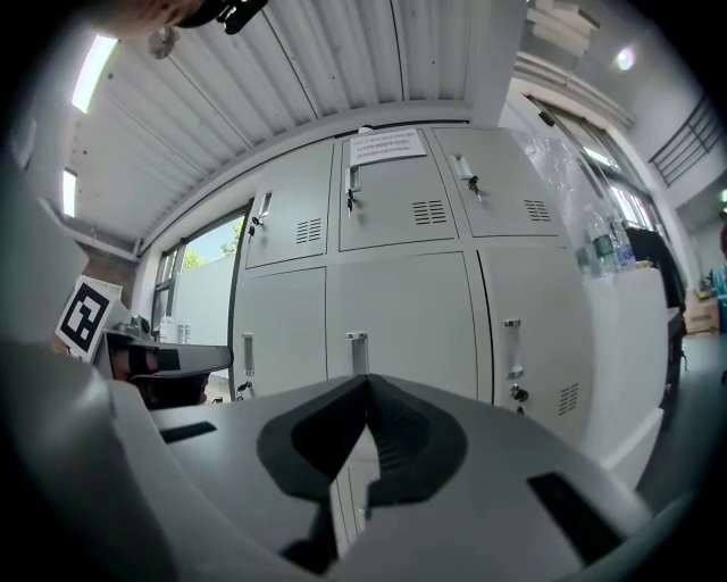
Prompt: between the paper notice at (x=386, y=144) and the spot at pixel (x=494, y=175) which is further from camera
Response: The paper notice at (x=386, y=144)

Prompt: Between the spot at pixel (x=360, y=313) and the spot at pixel (x=222, y=229), what's closest to the camera?
Response: The spot at pixel (x=360, y=313)

Prompt: Which sits closer to the camera, the spot at pixel (x=314, y=337) or the spot at pixel (x=360, y=166), in this frame?
Response: The spot at pixel (x=314, y=337)

